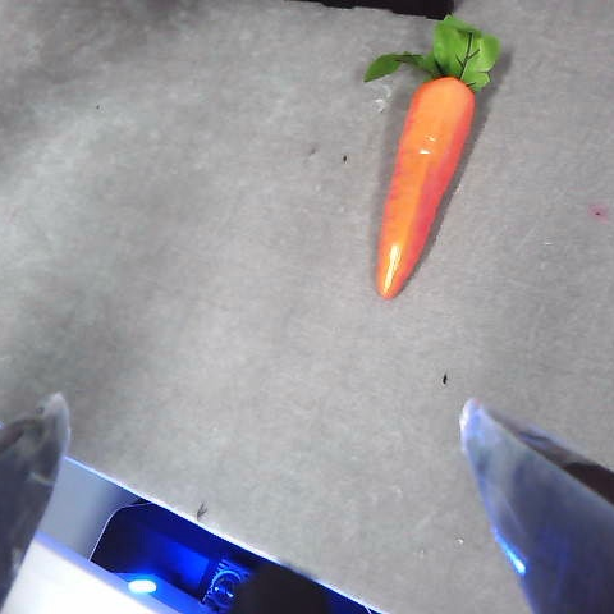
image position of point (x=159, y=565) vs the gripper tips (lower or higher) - Lower
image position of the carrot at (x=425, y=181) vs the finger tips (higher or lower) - Higher
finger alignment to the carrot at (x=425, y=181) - Right by 94 millimetres / up by 17 millimetres
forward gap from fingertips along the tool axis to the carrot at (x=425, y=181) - 234 millimetres
